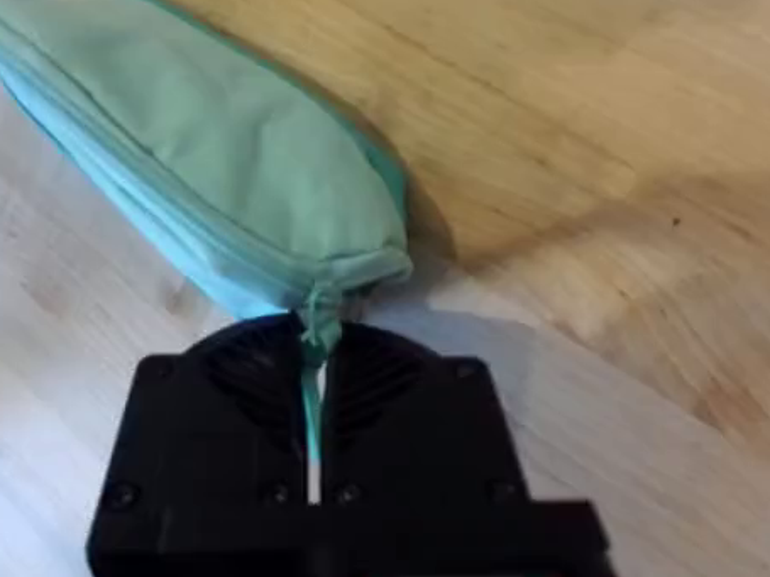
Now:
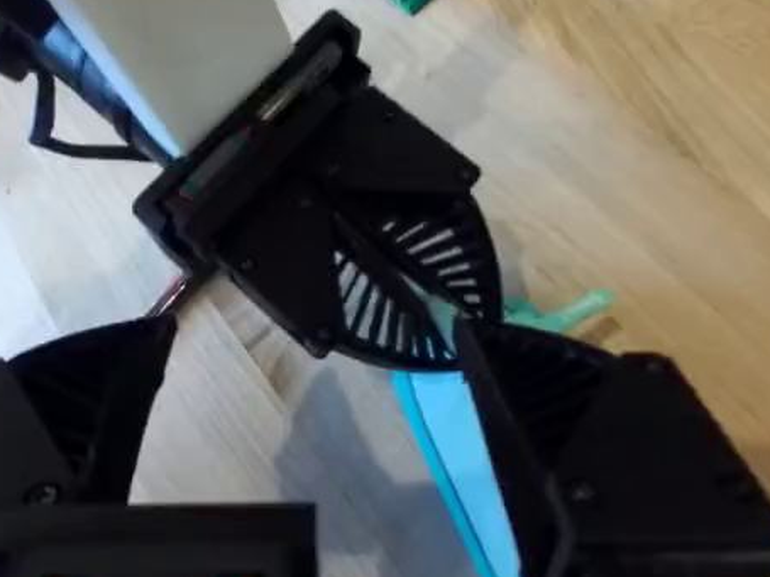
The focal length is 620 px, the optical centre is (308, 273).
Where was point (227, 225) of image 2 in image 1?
out of view
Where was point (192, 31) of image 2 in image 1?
out of view
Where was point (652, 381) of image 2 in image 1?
on the gripper
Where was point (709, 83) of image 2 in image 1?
out of view
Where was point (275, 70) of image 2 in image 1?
out of view
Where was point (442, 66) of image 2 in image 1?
out of view
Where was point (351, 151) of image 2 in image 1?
out of view
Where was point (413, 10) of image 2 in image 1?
out of view
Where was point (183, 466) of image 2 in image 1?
out of view
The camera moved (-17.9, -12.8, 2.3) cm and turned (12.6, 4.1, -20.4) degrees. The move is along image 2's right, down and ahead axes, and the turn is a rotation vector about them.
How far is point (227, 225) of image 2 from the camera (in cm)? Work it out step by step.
Same point in image 1: out of view, so can't triangulate
Estimated depth ≈ 20.5 cm
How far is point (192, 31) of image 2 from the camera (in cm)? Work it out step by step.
Same point in image 1: out of view, so can't triangulate
Estimated depth ≈ 17.9 cm
